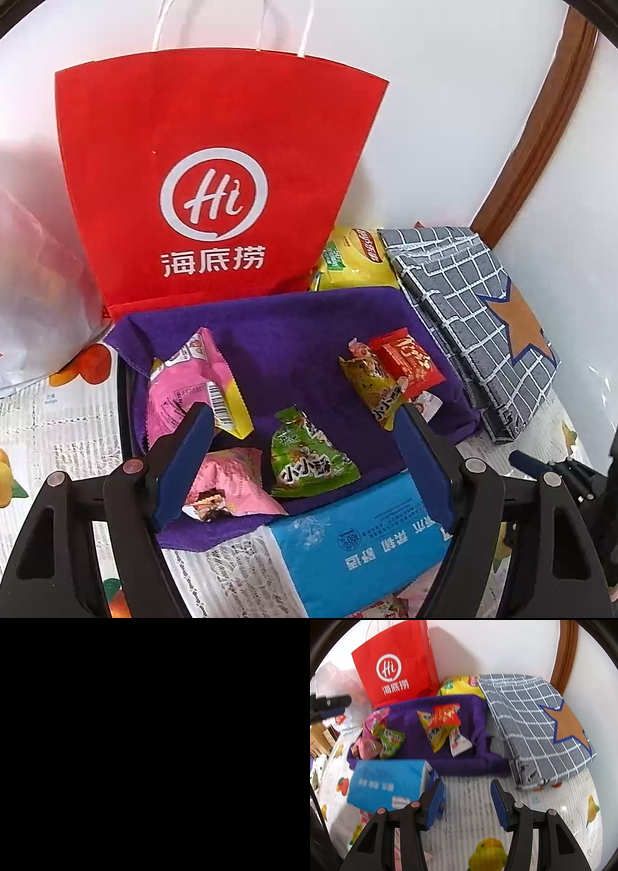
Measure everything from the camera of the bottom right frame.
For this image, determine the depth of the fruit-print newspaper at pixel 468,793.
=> About 17.9 cm
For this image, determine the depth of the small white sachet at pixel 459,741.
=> About 21.6 cm
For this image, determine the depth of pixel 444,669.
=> About 32.9 cm
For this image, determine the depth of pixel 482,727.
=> About 20.6 cm
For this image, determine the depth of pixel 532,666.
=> About 31.1 cm
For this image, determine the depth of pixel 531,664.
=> About 30.6 cm
